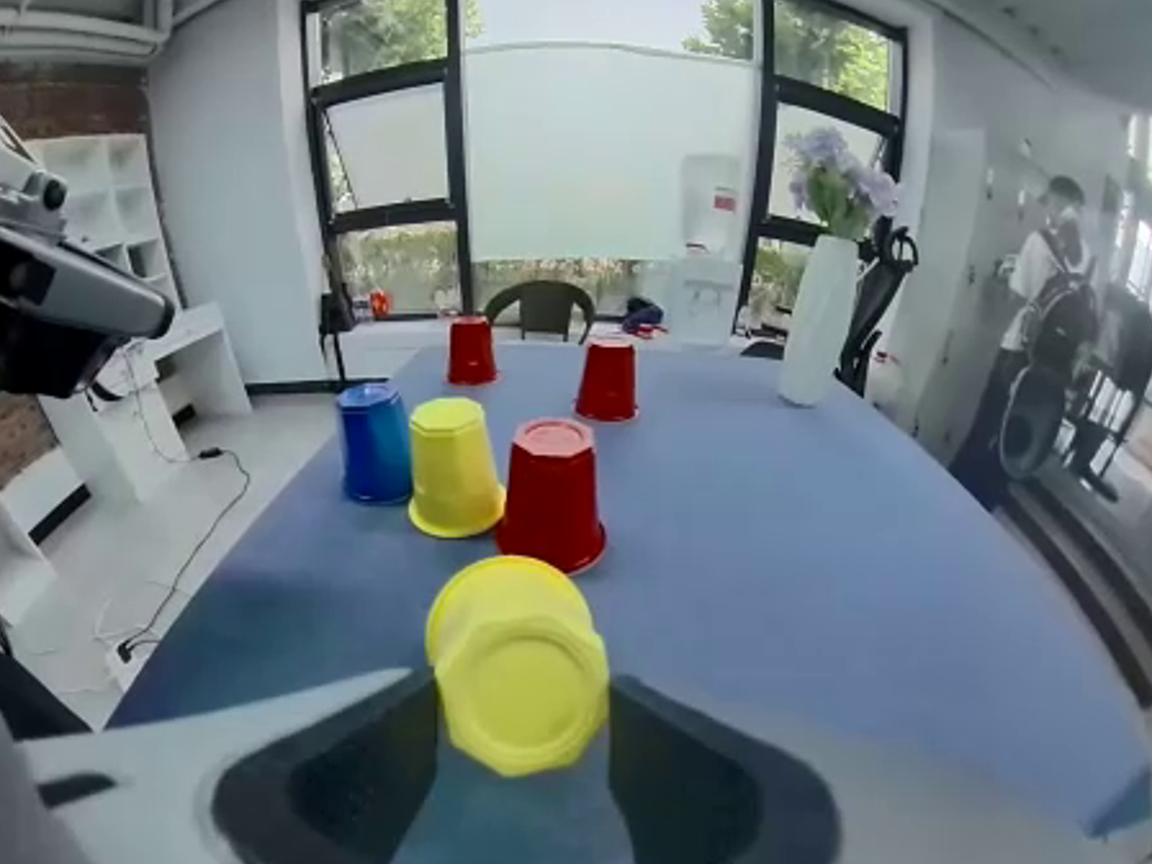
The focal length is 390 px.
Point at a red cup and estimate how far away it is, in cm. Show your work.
Pixel: (551, 513)
Edge pixels: (510, 486), (596, 501)
Apparent size = sqrt((596 - 510)^2 + (501 - 486)^2) = 87 px
Physical size: about 4.9 cm
Distance from the camera = focal length * physical size / apparent size = 390 * 4.9 / 87 = 22.0 cm
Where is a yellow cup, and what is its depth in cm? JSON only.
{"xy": [515, 654], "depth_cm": 9.2}
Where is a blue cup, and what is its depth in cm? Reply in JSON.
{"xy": [374, 410], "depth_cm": 26.3}
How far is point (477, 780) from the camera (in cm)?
14.1
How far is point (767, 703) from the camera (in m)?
0.160
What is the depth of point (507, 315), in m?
2.155
